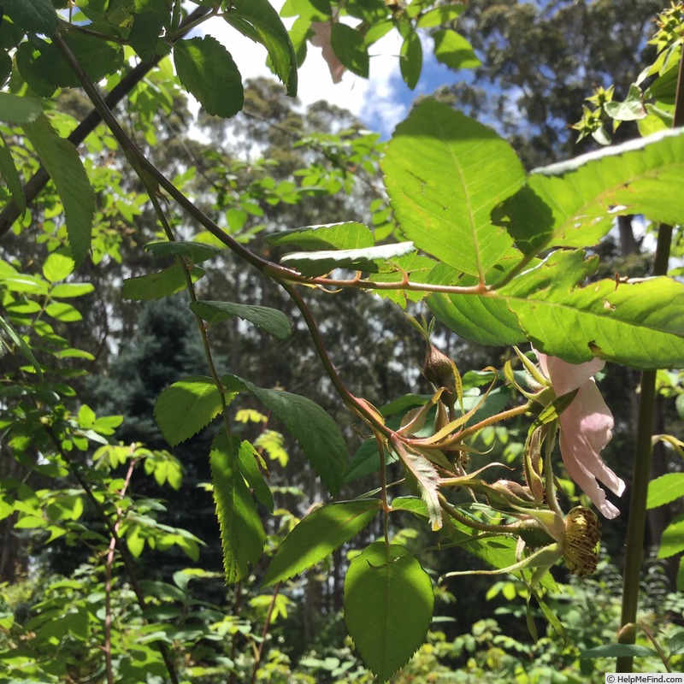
How far into the scene is the green leaflet @ (451, 186), counting from the camera (meters)? A rough figure will do. Number only. -> 0.22
Does the green leaflet @ (451, 186) measure less than 0.02 meters from side to side? True or false? -> false
the depth at the pale pink rose petal @ (585, 428) (meters)? A rough figure will do. Number only. -> 0.26
Quick check: how far is the green leaflet @ (451, 186) from the pale pink rose petal @ (585, 428) (meters)? A rough figure will do. Number only. -> 0.09
